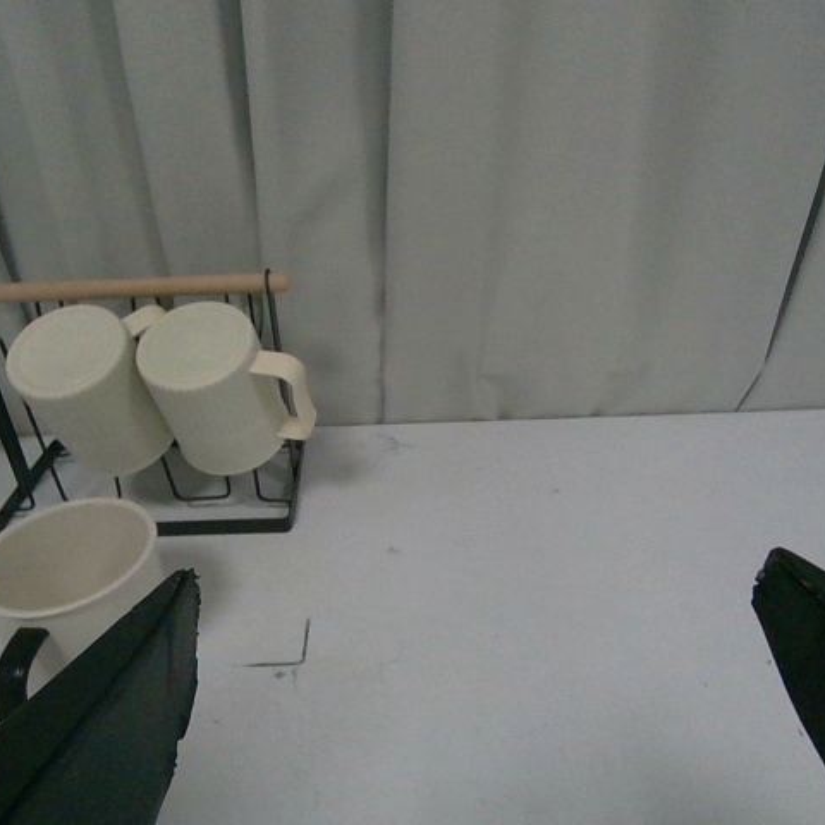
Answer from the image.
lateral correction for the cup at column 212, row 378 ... left
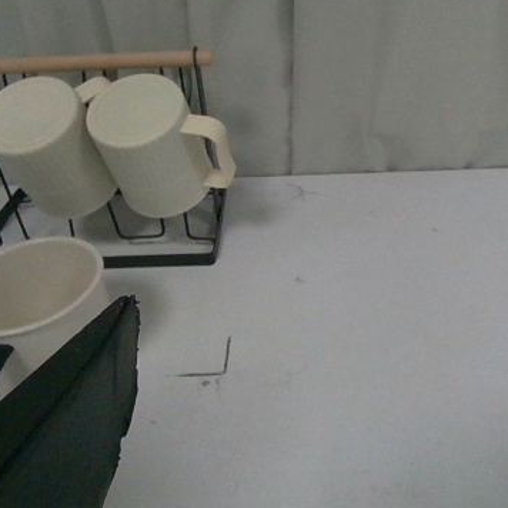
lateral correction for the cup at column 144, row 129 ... left
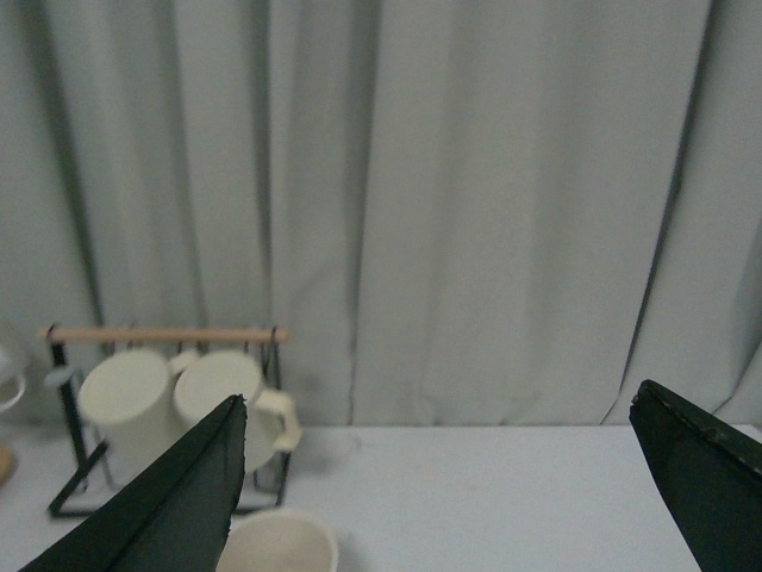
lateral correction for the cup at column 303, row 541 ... left
